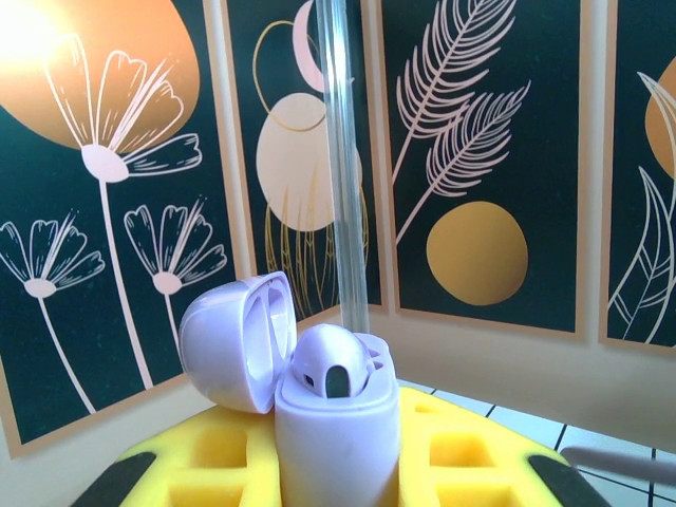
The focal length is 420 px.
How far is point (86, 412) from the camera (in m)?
0.498
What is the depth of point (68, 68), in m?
0.467
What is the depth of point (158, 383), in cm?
56.9
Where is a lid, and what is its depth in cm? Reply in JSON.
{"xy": [238, 338], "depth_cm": 6.4}
